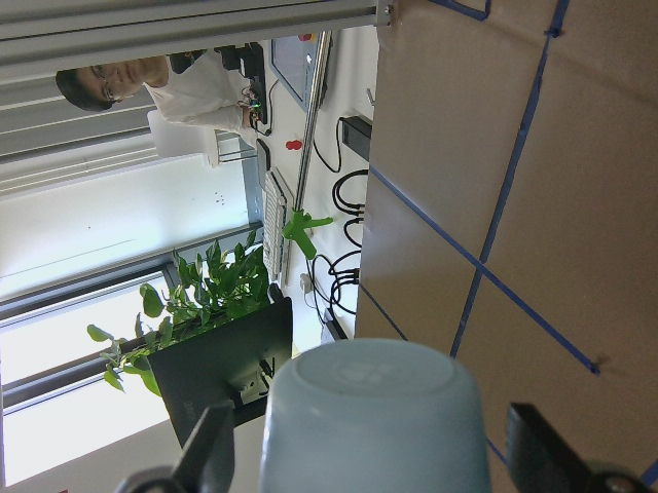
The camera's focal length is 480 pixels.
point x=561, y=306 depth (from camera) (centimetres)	45.5
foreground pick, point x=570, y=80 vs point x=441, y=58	point x=570, y=80
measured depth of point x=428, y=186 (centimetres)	58.6
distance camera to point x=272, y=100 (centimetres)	115.6
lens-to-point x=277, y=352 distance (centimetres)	115.0
